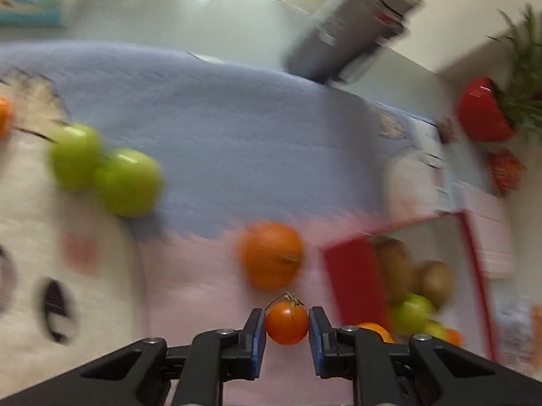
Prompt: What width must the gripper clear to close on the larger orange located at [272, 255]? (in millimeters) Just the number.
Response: 54

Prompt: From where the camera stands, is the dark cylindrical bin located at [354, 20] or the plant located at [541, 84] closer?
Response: dark cylindrical bin

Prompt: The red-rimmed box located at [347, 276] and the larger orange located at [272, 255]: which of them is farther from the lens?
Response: red-rimmed box

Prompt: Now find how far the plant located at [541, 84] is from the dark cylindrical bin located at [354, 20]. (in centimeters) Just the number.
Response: 46.6

